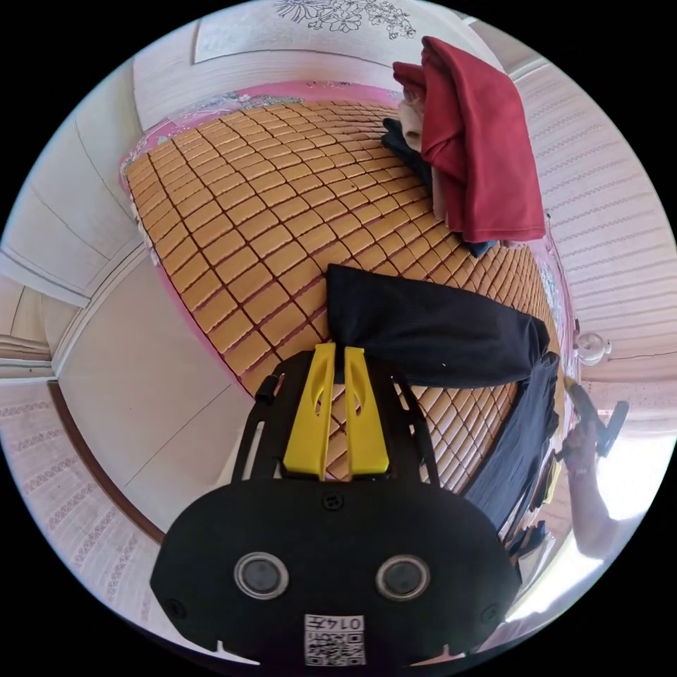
1. Which is further off, the surface at (x=299, y=184) or the surface at (x=479, y=241)?
the surface at (x=479, y=241)
2. the camera and the surface at (x=495, y=479) less than 60 centimeters apart?
yes
3. how far away is the surface at (x=256, y=210) from the camera in this shot
roughly 14.0 centimeters
4. How far does the surface at (x=335, y=199) lie from the point of view of this shot?
roughly 16.7 centimeters
5. Depth estimate for the surface at (x=331, y=338), please.
roughly 16.0 centimeters
6. What depth does the camera see the surface at (x=257, y=362) at?
roughly 13.9 centimeters
